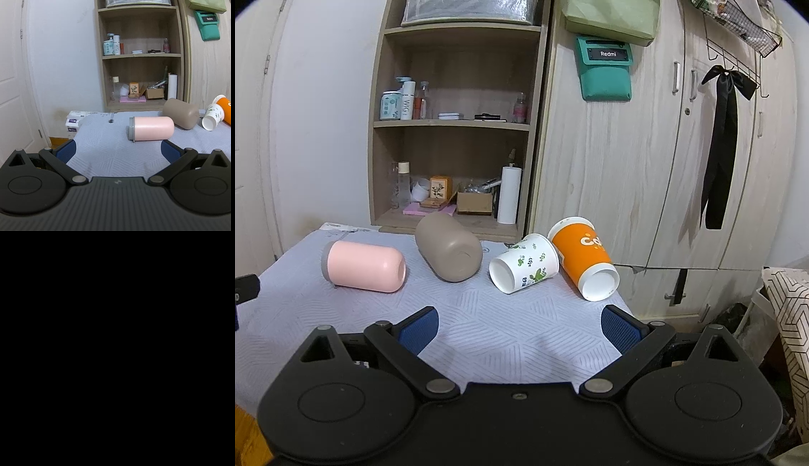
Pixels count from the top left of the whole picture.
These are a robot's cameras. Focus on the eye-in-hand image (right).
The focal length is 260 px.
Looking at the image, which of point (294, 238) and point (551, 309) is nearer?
point (551, 309)

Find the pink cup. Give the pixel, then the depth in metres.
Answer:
(366,267), 0.303 metres

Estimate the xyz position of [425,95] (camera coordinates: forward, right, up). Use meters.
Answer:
(0.838, -0.352, 0.574)

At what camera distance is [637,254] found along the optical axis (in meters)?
0.792

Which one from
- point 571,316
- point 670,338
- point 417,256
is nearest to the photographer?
point 670,338

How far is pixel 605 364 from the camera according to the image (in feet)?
0.848

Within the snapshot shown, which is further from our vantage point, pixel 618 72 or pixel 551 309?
pixel 618 72

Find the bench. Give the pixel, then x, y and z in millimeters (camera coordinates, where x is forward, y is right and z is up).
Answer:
[486,333], at (289, -37, -97)

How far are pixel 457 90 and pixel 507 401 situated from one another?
1.056 metres

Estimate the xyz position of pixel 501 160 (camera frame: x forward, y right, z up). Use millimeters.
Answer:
(987, -68, 336)

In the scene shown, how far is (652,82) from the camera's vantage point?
56.9 centimetres

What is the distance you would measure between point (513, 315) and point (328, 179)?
122.5cm

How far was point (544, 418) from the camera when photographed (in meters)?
0.047

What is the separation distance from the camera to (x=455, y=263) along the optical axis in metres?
0.357

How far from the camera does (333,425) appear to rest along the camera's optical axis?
3.5 cm

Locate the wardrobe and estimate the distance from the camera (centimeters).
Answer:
(648,162), 66.7 centimeters

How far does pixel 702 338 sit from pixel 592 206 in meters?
0.680

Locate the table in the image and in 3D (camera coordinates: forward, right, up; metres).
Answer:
(515, 330), at (0.301, -0.004, -0.096)

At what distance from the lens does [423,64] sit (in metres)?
0.799

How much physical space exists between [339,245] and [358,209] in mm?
968

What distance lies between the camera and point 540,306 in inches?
13.81
